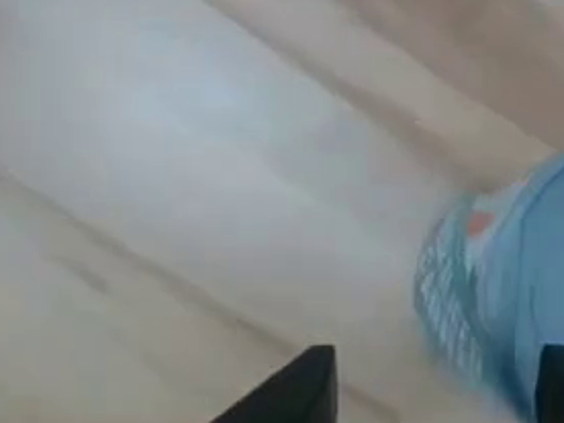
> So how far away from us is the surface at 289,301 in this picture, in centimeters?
approximately 15.9 centimeters
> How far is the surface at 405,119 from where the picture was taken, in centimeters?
approximately 16.4 centimeters
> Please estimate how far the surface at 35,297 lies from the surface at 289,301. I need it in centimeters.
approximately 5.7 centimeters
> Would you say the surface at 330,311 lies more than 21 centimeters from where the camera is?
no
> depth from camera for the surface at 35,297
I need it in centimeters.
approximately 15.9 centimeters
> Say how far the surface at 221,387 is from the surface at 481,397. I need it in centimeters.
approximately 6.3 centimeters
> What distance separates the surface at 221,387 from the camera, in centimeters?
approximately 15.7 centimeters
